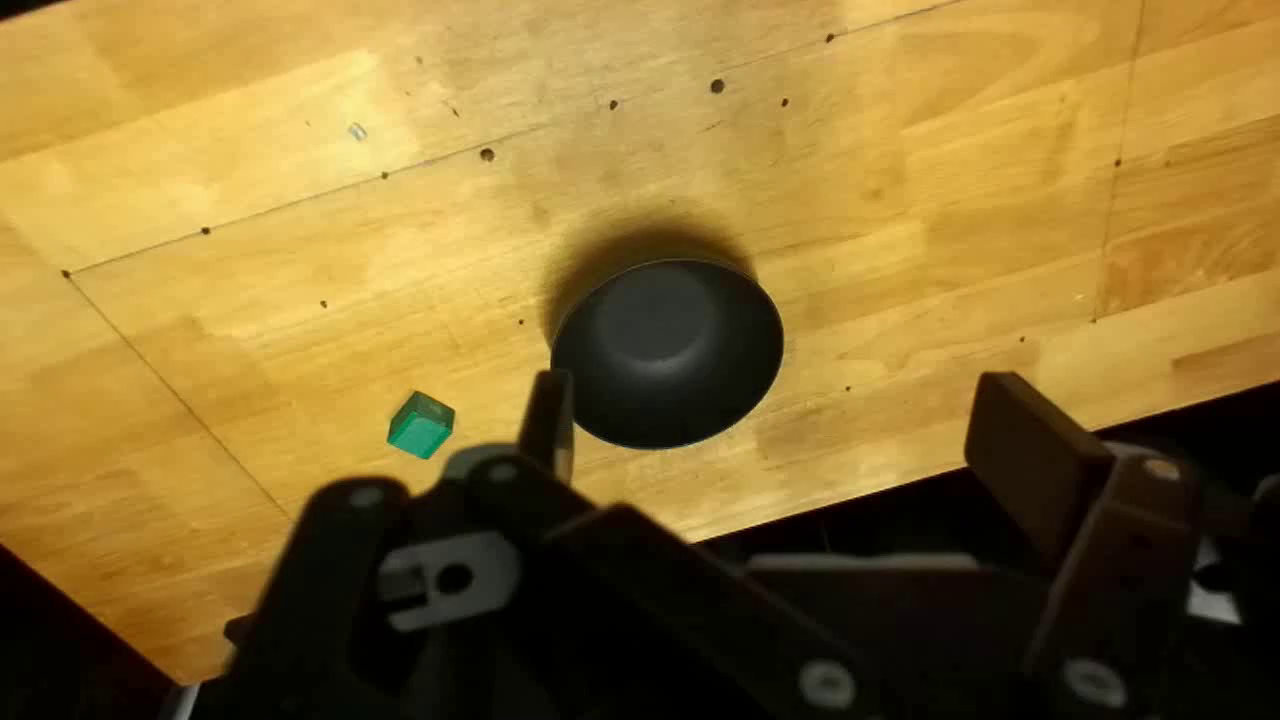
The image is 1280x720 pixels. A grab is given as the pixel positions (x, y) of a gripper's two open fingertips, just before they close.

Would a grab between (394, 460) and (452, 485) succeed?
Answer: No

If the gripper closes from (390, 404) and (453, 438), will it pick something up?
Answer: Yes

